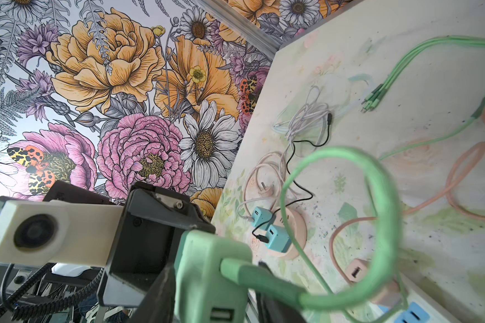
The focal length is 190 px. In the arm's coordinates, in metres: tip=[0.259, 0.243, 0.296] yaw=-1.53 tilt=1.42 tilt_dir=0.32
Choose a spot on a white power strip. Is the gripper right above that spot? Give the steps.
White power strip: pixel (425, 310)
Spot straight below the gripper: (213, 273)
Error right in the image ≈ -0.010 m (as if seen from straight overhead; perspective puts the point's pixel right of the landing spot)
Error up in the image ≈ 0.004 m
Image right, in the arm's axes = (cos(yaw), sin(yaw)) = (cos(-1.53), sin(-1.53)) = (0.041, -0.999)
Image up, in the arm's axes = (-sin(yaw), cos(yaw)) = (0.999, 0.041)
Move = error right · image right + error up · image up = -0.010 · (0.041, -0.999) + 0.004 · (0.999, 0.041) = (0.004, 0.010) m
New position = tip + move = (0.259, 0.243) + (0.004, 0.010) = (0.263, 0.253) m
Length of the move = √(0.004² + 0.010²) = 0.011 m
Lined up (within 0.02 m)? 0.011 < 0.02, so yes
